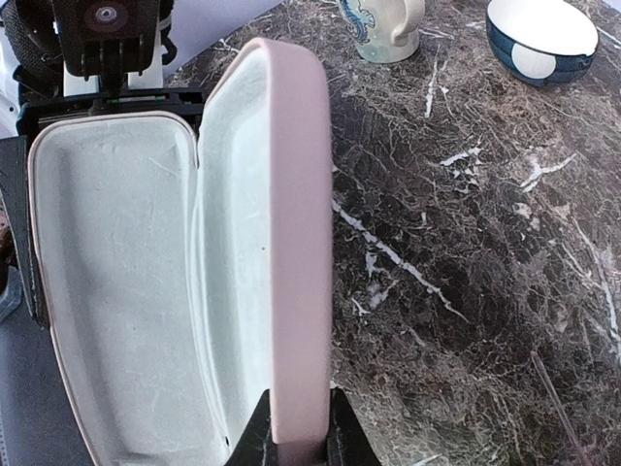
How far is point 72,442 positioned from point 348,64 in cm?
56.2

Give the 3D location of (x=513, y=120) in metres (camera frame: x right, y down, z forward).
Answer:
(0.194, -0.103, 0.249)

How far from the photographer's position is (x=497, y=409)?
0.178 meters

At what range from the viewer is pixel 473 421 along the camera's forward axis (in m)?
0.180

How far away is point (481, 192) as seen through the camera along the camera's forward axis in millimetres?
239

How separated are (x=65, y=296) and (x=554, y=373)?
28.7 centimetres

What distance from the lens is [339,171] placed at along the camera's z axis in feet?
0.968

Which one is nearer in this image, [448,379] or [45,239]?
[45,239]

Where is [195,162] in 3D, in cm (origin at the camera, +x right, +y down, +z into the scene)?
(-4.3, -2.9, 12.7)

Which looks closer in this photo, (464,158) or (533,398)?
(533,398)

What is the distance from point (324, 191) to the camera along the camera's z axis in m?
0.064

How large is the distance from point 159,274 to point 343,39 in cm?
37.3

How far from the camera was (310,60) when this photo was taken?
6.3 centimetres

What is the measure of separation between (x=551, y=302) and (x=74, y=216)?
0.287m

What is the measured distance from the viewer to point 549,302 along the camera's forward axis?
190 millimetres

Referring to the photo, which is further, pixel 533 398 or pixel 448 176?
pixel 448 176

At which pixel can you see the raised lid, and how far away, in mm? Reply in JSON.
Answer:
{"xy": [296, 215], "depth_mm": 62}

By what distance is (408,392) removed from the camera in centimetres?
20.5
